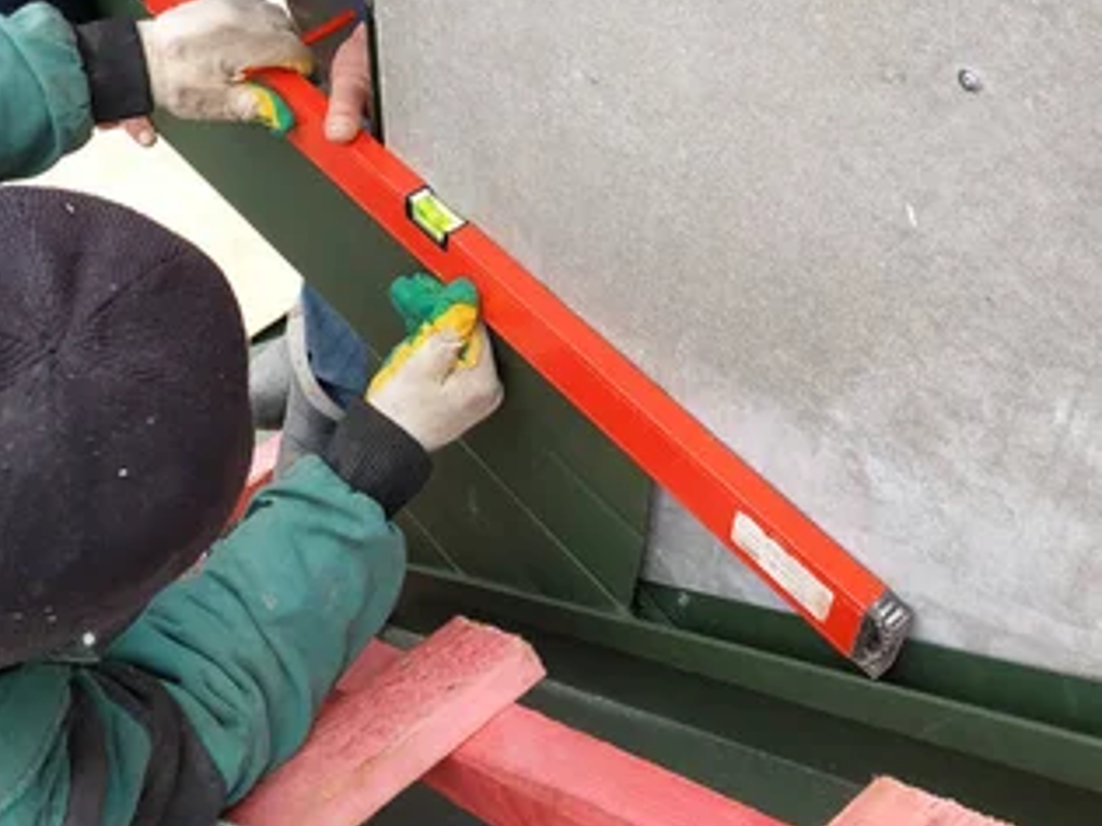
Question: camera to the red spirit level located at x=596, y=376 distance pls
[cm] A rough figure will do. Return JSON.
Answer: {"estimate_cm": 130}

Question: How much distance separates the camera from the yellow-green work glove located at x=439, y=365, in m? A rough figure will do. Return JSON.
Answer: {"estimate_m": 1.42}

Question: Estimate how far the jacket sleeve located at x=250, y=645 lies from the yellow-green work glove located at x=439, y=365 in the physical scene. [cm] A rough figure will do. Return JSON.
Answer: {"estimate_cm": 23}

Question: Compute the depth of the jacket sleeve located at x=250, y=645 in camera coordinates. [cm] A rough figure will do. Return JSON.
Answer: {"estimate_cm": 127}

